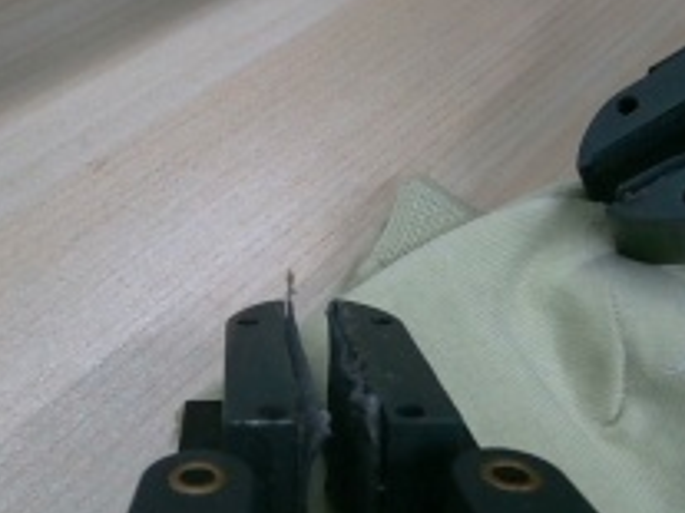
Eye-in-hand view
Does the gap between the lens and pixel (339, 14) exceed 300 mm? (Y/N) N
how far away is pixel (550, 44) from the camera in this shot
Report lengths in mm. 186 mm
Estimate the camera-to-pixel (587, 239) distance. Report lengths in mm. 115 mm
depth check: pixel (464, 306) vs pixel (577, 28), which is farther pixel (577, 28)
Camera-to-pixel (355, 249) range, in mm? 140 mm
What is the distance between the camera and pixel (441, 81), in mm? 169 mm
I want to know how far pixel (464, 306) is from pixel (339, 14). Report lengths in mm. 92 mm
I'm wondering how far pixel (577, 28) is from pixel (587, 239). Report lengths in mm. 97 mm
